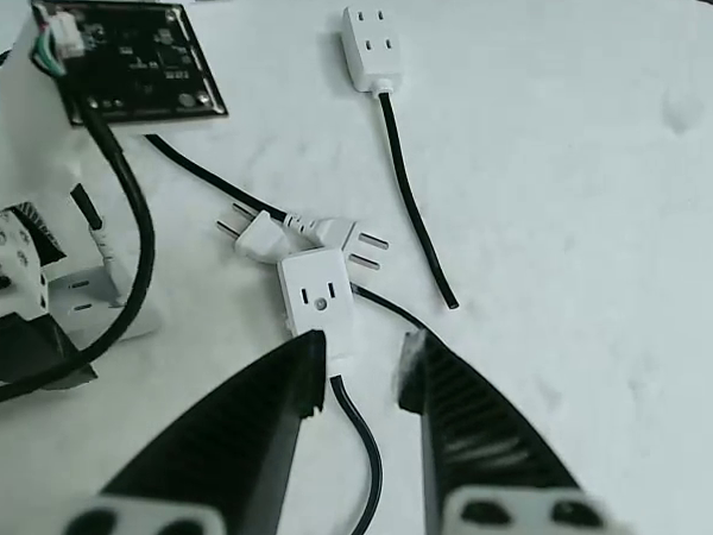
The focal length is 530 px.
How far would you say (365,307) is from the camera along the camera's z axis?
26.2cm

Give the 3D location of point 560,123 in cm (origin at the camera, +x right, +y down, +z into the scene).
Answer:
(12.2, -8.6, 31.9)

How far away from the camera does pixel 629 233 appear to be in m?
0.30

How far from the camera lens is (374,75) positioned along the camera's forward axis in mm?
297

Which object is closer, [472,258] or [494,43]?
[472,258]

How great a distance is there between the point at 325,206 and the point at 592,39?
0.22 metres

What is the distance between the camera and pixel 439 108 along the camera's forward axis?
312 mm

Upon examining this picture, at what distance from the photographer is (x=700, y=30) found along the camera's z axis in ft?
1.20

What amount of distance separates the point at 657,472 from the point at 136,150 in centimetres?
29.9

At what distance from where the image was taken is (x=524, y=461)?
0.288 feet

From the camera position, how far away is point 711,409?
263 mm

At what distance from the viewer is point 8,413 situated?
0.742 ft

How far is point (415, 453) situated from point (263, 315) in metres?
0.09

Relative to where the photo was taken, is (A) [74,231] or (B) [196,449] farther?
(A) [74,231]

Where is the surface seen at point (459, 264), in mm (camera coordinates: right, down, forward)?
(53, -2, 276)

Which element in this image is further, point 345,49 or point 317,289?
point 345,49

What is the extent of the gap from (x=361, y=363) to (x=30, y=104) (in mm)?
170

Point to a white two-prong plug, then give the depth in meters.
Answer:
(254, 235), 0.256 meters

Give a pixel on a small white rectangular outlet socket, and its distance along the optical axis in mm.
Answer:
[317,295], 236 mm
